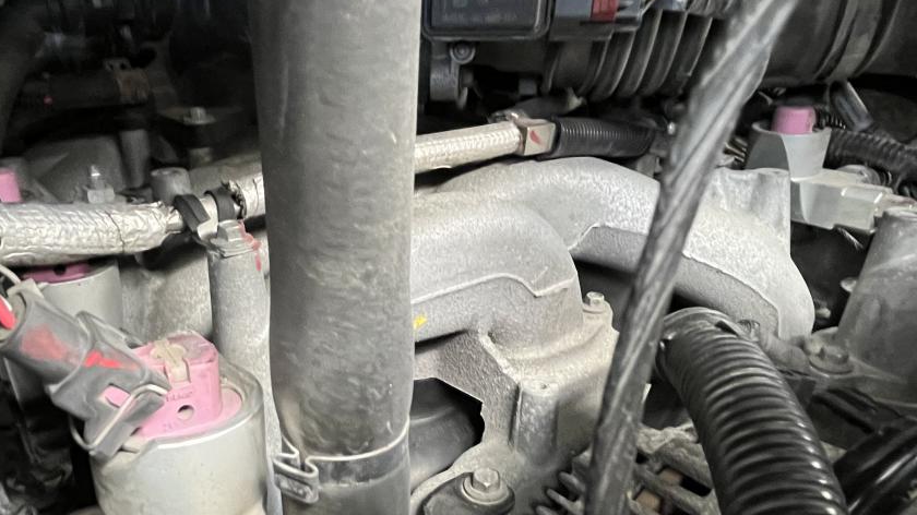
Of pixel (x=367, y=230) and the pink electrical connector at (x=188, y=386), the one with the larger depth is the pink electrical connector at (x=188, y=386).
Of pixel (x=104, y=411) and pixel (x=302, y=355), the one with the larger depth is pixel (x=104, y=411).
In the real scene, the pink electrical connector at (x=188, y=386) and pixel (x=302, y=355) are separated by 2.8 in, point to point.
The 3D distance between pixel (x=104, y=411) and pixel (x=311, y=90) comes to 5.0 in.
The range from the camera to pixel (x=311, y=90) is 7.7 in.
